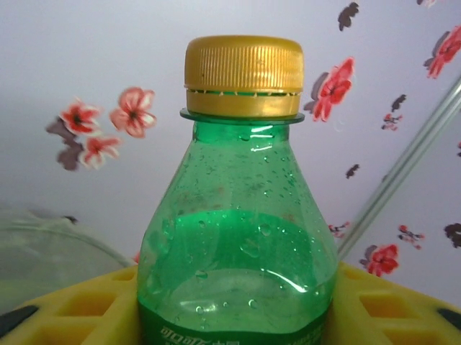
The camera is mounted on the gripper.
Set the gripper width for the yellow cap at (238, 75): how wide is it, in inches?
0.7 inches

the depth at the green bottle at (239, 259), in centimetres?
6.5 centimetres

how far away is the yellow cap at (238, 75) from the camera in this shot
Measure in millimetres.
66 millimetres

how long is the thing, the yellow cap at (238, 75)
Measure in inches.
1.2 inches

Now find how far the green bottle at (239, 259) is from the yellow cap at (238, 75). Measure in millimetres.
42 millimetres

